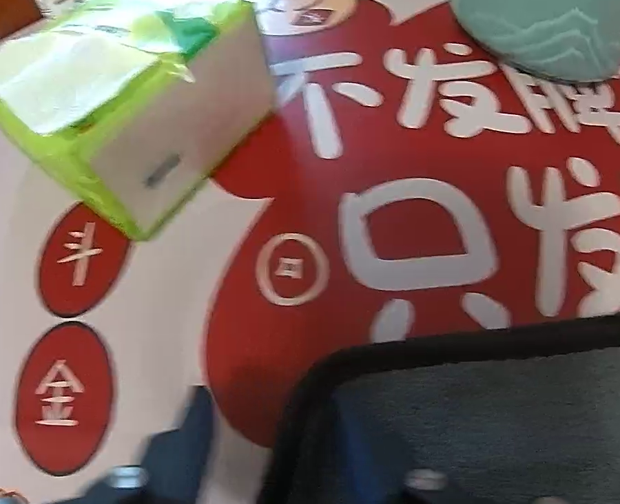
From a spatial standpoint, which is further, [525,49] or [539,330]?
[525,49]

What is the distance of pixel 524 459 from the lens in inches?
4.21

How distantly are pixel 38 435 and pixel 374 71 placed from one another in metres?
0.24

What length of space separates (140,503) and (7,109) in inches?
6.21

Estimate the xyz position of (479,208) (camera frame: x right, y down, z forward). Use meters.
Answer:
(0.069, -0.019, 0.163)

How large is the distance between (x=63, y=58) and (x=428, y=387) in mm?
189

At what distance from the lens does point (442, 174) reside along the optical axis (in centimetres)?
17.3

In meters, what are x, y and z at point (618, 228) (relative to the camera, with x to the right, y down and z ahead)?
(0.136, -0.014, 0.151)

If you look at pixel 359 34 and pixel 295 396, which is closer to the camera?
pixel 295 396

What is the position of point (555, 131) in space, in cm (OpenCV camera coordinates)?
(12.3, -6.2, 18.1)

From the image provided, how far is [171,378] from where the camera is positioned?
142 millimetres

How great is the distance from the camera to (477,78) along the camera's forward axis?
0.20 m

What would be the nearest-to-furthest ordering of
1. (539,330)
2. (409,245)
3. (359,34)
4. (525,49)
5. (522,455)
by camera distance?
(522,455) → (539,330) → (409,245) → (525,49) → (359,34)

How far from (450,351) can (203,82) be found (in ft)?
0.43

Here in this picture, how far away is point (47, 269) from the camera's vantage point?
0.17 metres

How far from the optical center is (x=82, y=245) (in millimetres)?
178

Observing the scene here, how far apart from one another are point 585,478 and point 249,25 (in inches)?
8.07

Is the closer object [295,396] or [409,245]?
[295,396]

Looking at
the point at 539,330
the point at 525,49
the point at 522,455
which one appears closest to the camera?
the point at 522,455

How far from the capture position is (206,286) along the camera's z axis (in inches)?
6.28

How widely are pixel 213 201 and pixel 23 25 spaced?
1.396ft

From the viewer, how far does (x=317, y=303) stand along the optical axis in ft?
0.49

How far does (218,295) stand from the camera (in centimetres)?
15.7
